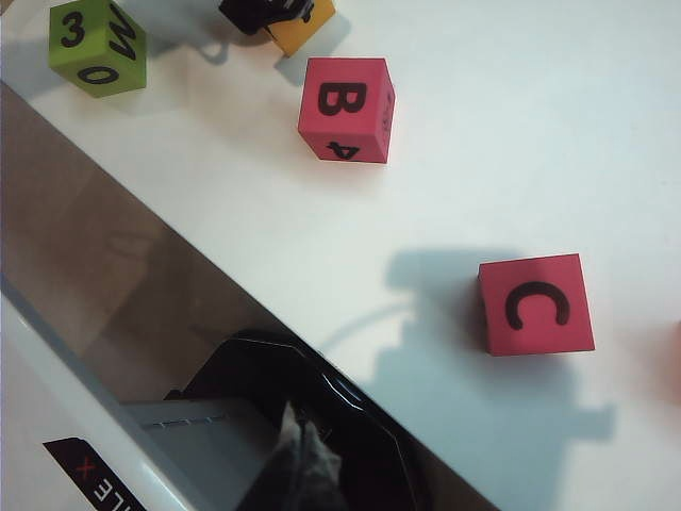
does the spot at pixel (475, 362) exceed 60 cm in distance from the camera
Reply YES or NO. NO
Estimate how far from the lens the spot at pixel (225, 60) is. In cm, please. 39.0
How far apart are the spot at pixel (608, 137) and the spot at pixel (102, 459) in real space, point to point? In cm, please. 41.9
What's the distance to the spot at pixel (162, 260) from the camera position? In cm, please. 121.1
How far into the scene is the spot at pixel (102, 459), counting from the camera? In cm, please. 36.1
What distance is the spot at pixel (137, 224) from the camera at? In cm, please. 124.2
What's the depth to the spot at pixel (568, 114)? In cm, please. 32.0
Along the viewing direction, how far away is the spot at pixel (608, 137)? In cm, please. 31.1
